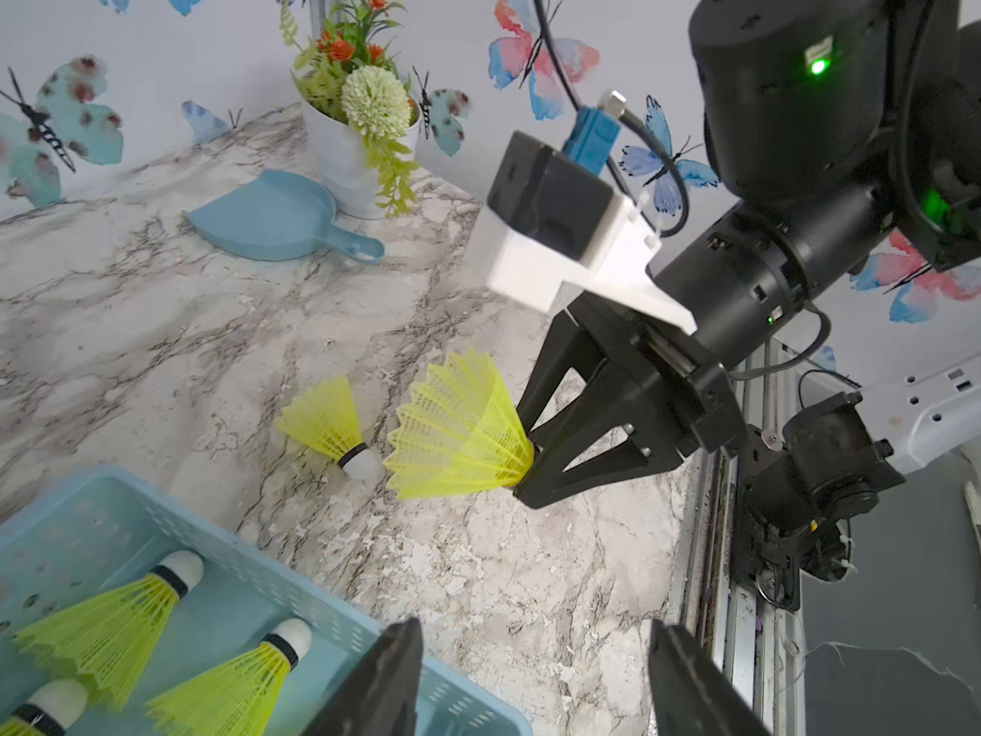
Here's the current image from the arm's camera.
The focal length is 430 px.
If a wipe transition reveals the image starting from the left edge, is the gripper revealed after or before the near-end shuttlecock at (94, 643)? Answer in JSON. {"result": "after"}
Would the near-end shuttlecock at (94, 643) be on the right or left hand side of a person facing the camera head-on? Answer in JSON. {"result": "right"}
